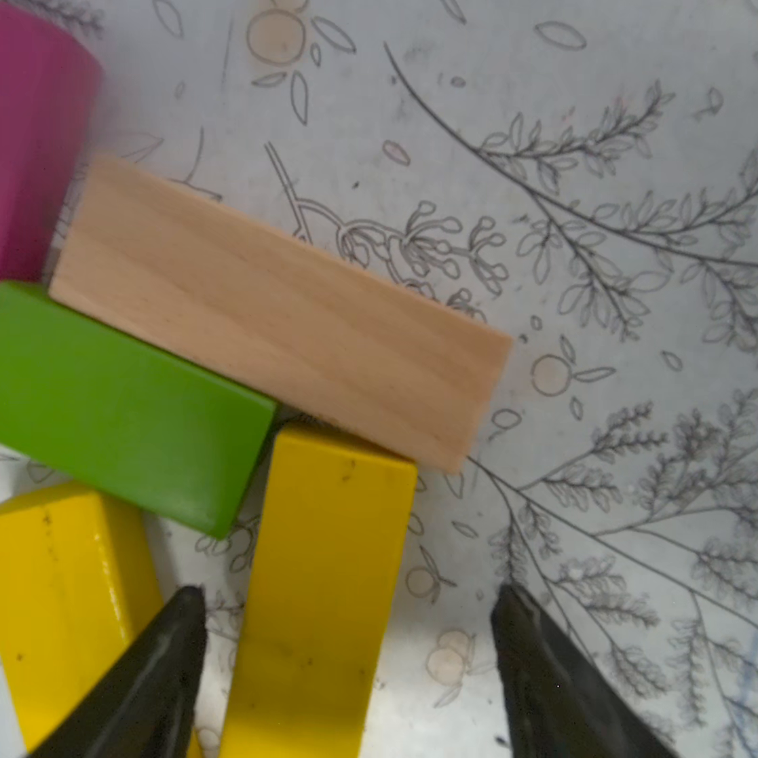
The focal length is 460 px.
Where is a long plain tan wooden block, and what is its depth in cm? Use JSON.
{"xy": [174, 267], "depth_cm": 9.2}
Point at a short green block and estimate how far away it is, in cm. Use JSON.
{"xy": [133, 420], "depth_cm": 9.4}
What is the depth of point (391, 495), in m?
0.094
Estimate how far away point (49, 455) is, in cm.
9.4
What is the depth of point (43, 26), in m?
0.088
